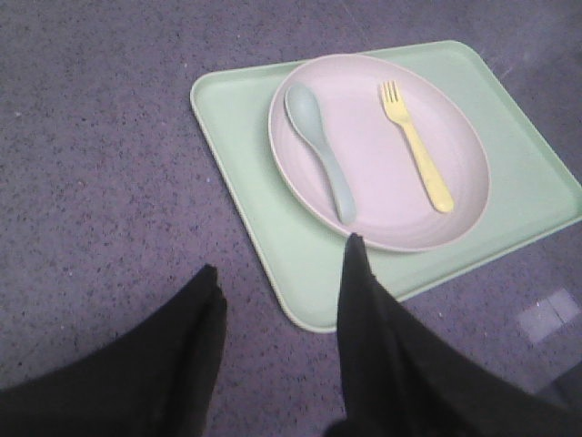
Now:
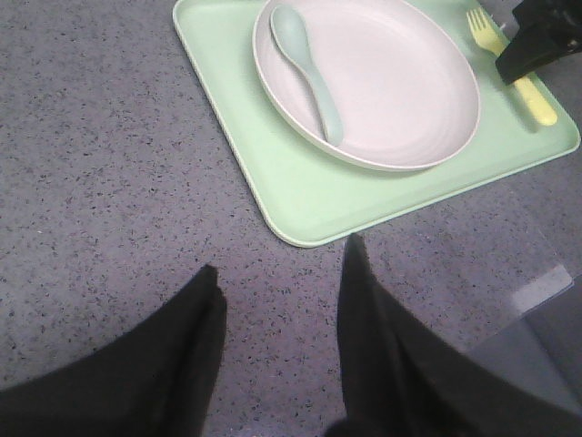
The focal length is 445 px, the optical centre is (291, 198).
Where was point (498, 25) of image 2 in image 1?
[507, 89]
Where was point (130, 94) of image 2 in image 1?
[150, 179]
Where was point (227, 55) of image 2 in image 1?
[243, 133]
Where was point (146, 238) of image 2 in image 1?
hidden
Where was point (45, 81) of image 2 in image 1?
[69, 170]
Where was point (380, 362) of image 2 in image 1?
on the gripper
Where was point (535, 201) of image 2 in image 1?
[545, 272]
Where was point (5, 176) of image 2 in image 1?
[32, 272]
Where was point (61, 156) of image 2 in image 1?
[85, 248]
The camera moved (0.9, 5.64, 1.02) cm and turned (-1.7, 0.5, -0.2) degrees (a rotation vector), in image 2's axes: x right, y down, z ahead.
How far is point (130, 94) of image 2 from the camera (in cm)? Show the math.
Match in image 1: (150, 179)
Lens distortion: small
Without the rotation = (150, 179) rotated by (1.7, -0.5, 0.2) degrees = (146, 165)
Shift in y = 165 − 94 = 71 px
Pixels from centre = 165 − 198 = -33 px
Depth = (focal length × move down − pixels from centre × move ahead) / shift = (445 × 5.64 − (-33) × 1.02) / 71 = (2509.8 − (-33.66)) / 71 = 2543.46 / 71 = 35.8 cm
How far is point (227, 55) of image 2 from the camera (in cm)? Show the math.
Match in image 1: (243, 133)
Lens distortion: small
Without the rotation = (243, 133) rotated by (1.7, -0.5, 0.2) degrees = (239, 119)
Shift in y = 119 − 55 = 64 px
Pixels from centre = 119 − 198 = -79 px
Depth = (focal length × move down − pixels from centre × move ahead) / shift = (445 × 5.64 − (-79) × 1.02) / 64 = (2509.8 − (-80.58)) / 64 = 2590.38 / 64 = 40.5 cm
